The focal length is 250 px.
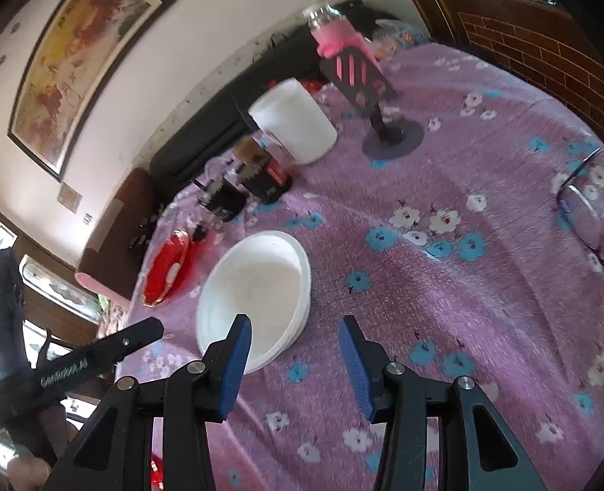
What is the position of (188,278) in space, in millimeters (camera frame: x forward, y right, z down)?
(375, -188, 53)

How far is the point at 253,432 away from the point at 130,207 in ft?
5.60

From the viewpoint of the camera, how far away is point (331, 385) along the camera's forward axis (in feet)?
0.55

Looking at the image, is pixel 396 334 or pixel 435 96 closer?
pixel 396 334

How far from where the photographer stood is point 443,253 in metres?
0.17

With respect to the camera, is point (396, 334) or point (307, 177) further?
point (307, 177)

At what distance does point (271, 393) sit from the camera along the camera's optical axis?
18.8cm

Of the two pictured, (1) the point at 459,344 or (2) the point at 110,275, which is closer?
(1) the point at 459,344

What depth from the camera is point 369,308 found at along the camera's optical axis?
18.5 centimetres

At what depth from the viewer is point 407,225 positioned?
7.92 inches

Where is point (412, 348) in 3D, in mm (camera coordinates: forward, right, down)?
(149, 78, 71)

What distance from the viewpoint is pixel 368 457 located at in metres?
0.12

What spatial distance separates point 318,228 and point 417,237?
4.15 inches

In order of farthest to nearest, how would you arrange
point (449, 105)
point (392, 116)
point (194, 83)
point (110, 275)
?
1. point (194, 83)
2. point (110, 275)
3. point (392, 116)
4. point (449, 105)

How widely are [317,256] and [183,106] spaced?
1.67 metres

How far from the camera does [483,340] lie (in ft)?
0.37

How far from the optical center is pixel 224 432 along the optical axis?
0.19 meters

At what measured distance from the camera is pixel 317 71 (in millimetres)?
1033

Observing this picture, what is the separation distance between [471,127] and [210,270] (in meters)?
0.39

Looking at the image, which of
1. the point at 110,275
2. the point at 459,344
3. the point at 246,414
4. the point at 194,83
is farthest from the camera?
the point at 194,83

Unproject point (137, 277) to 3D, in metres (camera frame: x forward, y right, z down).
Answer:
(1.263, -1.018, 0.190)

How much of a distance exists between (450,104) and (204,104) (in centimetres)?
150.2

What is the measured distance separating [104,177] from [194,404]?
2373mm
